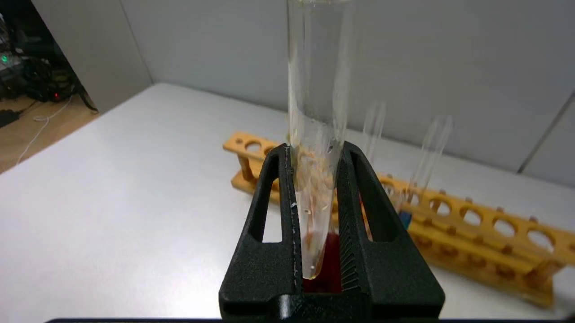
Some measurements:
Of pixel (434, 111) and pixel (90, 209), pixel (90, 209) is lower.
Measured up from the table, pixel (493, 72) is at 15.1 cm.
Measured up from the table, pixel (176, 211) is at 0.0 cm.
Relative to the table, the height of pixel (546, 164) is 3.0 cm.
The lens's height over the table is 32.9 cm.
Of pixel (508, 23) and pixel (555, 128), pixel (508, 23) is higher.
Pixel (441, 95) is 10.5 cm above the table.
